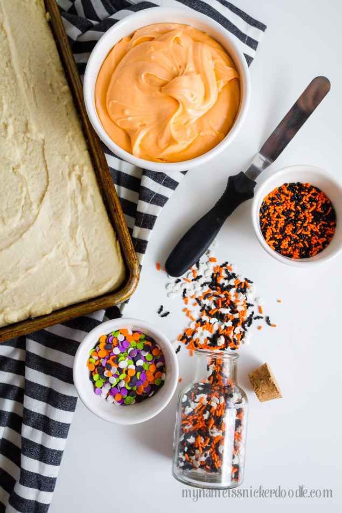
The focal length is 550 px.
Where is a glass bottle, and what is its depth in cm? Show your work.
Pixel: (211, 424)
Edge pixels: (207, 487), (216, 351)
Size in the image = √((216 - 207)² + (487 - 351)²) = 136 px
True size ≈ 12.3 cm
Distance from the camera = focal length · true size / size in the image = 550 · 12.3 / 136 = 49.7 cm
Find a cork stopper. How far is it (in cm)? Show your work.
Pixel: (264, 384)
Edge pixels: (257, 368), (272, 398)
Size in the image = √((272 - 257)² + (398 - 368)²) = 34 px
True size ≈ 3.1 cm
Distance from the camera = focal length · true size / size in the image = 550 · 3.1 / 34 = 50.1 cm
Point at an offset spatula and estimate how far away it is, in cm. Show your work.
Pixel: (244, 181)
Edge pixels: (169, 273), (326, 78)
Size in the image = √((326 - 169)² + (273 - 78)²) = 250 px
True size ≈ 22.8 cm
Distance from the camera = focal length · true size / size in the image = 550 · 22.8 / 250 = 50.2 cm
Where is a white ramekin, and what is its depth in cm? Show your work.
Pixel: (166, 18)
Edge pixels: (101, 37), (242, 123)
Size in the image = √((242 - 101)² + (123 - 37)²) = 165 px
True size ≈ 13.0 cm
Distance from the camera = focal length · true size / size in the image = 550 · 13.0 / 165 = 43.3 cm
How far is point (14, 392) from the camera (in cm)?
52.1
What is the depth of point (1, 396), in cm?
51.9
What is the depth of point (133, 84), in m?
0.42
